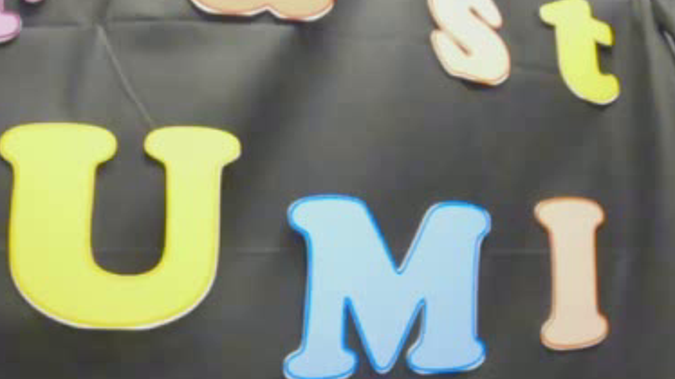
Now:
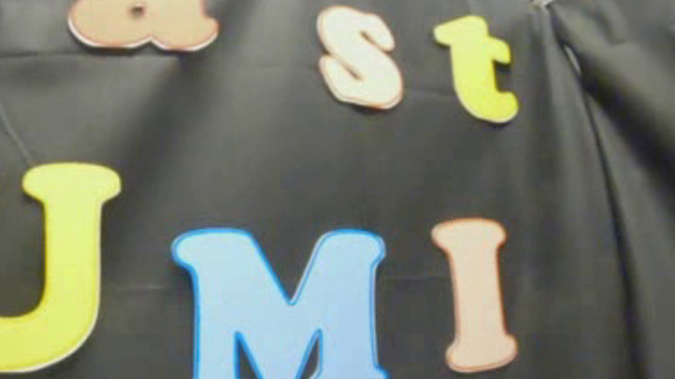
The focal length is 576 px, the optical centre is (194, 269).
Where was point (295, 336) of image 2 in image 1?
[400, 304]
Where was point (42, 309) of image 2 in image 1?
[160, 268]
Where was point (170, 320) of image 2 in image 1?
[283, 283]
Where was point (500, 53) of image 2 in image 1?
[603, 35]
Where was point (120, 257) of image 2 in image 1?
[237, 220]
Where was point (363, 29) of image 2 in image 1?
[472, 6]
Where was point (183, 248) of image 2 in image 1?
[298, 213]
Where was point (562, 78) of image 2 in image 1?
[662, 64]
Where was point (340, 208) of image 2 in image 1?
[448, 181]
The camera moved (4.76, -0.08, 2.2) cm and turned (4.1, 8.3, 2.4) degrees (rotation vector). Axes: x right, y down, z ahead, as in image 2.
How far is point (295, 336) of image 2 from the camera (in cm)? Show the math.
Match in image 1: (400, 304)
Lens distortion: too large to triangulate
Depth by eye ≈ 87.3 cm
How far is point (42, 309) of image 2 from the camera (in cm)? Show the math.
Match in image 1: (160, 268)
Lens distortion: too large to triangulate
Depth by eye ≈ 77.0 cm
